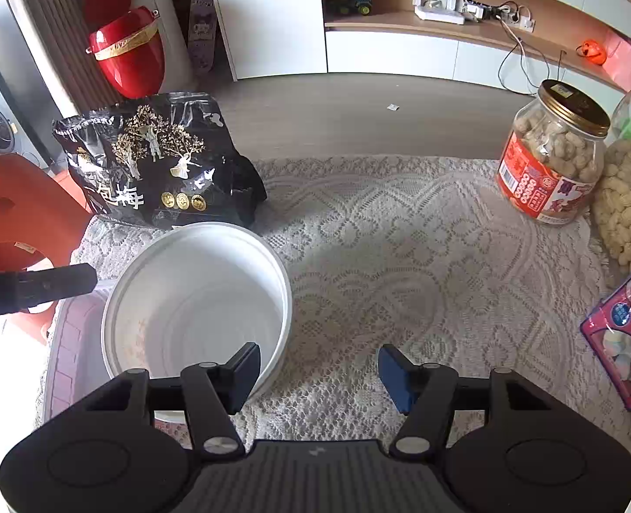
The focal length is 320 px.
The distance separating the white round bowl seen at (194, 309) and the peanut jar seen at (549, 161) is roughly 383 millimeters.
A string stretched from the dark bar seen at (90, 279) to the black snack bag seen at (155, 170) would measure 149 millimeters.
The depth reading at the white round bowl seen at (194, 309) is 291 millimeters.
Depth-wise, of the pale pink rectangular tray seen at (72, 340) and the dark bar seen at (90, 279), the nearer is the dark bar.
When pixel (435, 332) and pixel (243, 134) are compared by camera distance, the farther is pixel (243, 134).
